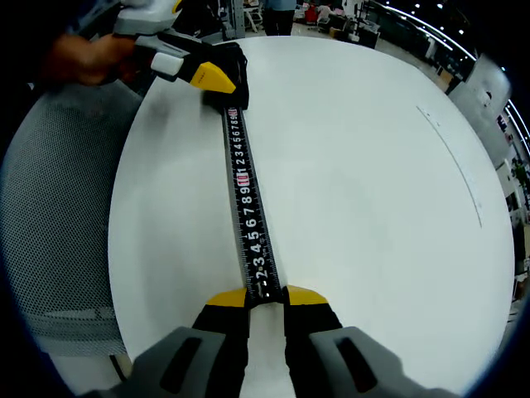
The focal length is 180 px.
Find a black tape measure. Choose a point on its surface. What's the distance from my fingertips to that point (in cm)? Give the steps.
Where the fingertips would meet: at (273, 284), depth ≈ 12.5 cm
Black tape measure: at (257, 257), depth ≈ 11.9 cm
Ahead = object depth − fingertip depth = 11.9 − 12.5 = -0.6 cm
Right of the fingertips ≈ -1.2 cm
Down from the fingertips ≈ -2.5 cm
Distance = √(ahead² + right² + down²) = √((-0.6)² + (-1.2)² + (-2.5)²) = 2.8 cm
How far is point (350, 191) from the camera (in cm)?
15.9
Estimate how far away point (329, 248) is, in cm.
14.0
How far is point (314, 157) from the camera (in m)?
0.17
